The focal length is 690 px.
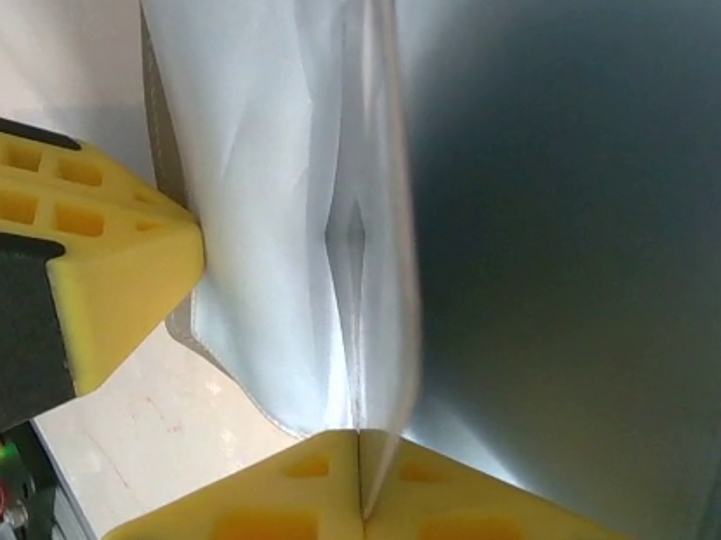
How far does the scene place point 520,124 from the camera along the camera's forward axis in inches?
3.76

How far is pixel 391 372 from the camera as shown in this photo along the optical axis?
0.408 feet

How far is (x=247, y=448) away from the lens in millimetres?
178

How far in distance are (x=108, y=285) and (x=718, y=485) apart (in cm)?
10.8

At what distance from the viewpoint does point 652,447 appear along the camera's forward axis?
0.093 metres

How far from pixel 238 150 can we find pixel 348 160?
0.027 m

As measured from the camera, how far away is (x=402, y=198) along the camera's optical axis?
11.1 cm

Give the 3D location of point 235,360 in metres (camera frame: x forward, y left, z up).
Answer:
(0.159, 0.029, -0.021)

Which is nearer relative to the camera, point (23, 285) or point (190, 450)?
point (23, 285)

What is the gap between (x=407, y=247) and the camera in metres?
0.114

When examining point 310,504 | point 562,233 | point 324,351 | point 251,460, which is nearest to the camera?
point 310,504

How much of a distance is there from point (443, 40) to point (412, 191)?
2.5 centimetres

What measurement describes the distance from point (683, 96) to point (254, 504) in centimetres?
6.7

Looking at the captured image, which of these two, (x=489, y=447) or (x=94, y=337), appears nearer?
(x=489, y=447)

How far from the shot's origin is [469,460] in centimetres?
11.9

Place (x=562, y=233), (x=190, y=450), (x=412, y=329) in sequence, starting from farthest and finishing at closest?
(x=190, y=450)
(x=412, y=329)
(x=562, y=233)

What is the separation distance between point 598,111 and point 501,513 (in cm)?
5.1

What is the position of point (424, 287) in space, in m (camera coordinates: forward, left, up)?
(0.116, -0.011, -0.003)

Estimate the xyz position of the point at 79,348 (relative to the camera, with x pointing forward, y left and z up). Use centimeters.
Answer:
(13.5, 5.5, -1.5)

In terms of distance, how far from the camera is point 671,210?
0.276 ft

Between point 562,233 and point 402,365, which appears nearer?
point 562,233

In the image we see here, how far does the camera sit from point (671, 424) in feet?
0.295

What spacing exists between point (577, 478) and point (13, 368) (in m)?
0.104
